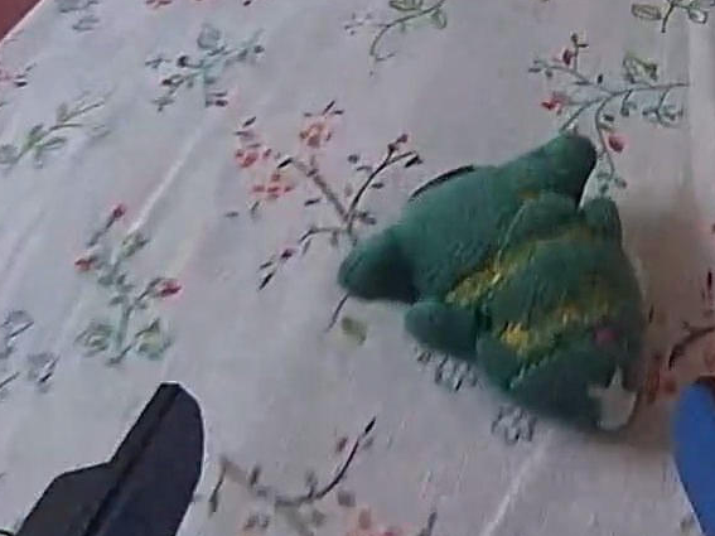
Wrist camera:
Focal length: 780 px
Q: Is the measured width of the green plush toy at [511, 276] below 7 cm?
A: Yes
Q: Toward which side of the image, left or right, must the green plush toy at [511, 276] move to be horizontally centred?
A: Left
